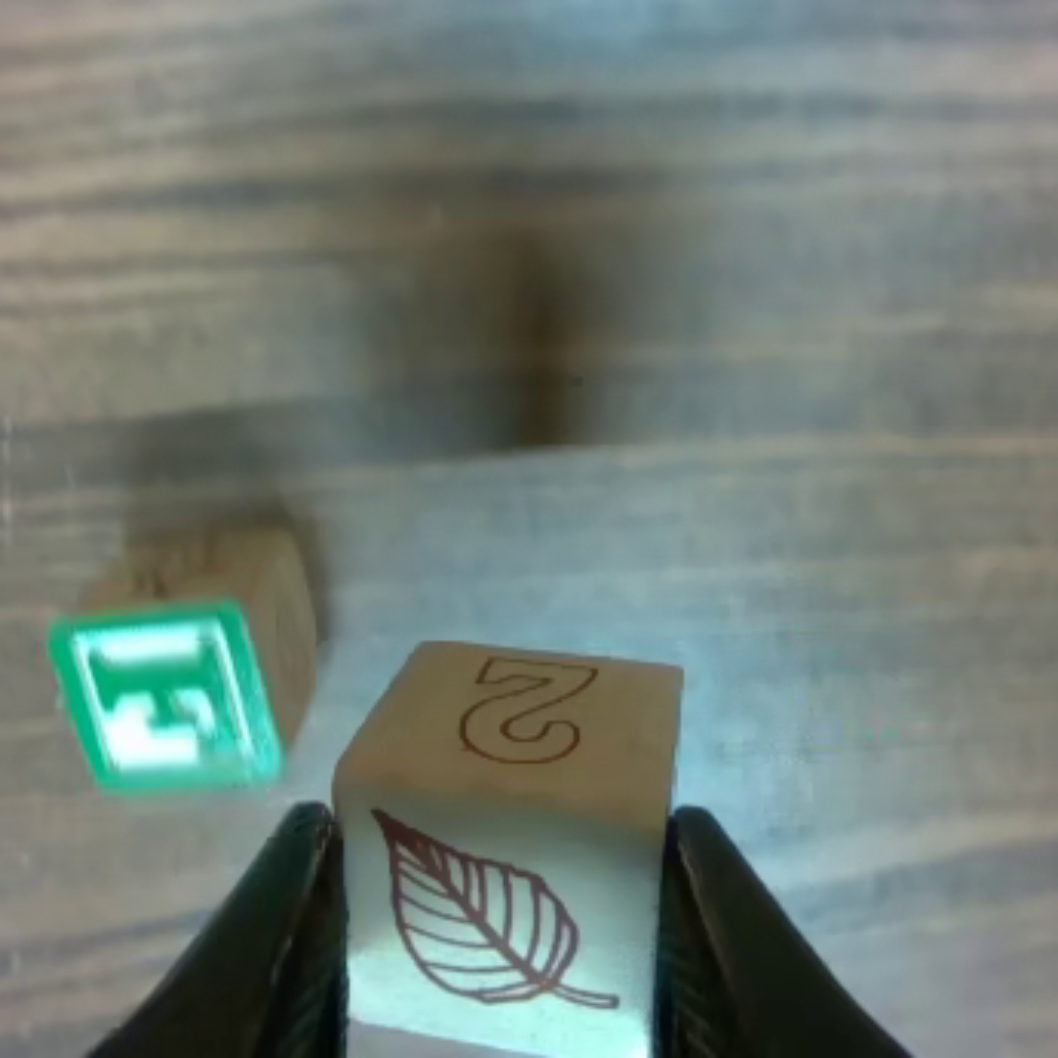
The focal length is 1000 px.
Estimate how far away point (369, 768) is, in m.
0.092
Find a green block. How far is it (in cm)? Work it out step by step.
Position in the image: (161, 679)
Edges: (70, 712), (265, 686)
Apparent size = √((265 - 70)² + (712 - 686)²) = 197 px
Physical size ≈ 2.9 cm
Depth = focal length · physical size / apparent size = 1000 · 2.9 / 197 = 14.7 cm
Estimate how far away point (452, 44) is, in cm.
13.9
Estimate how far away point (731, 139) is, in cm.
14.2
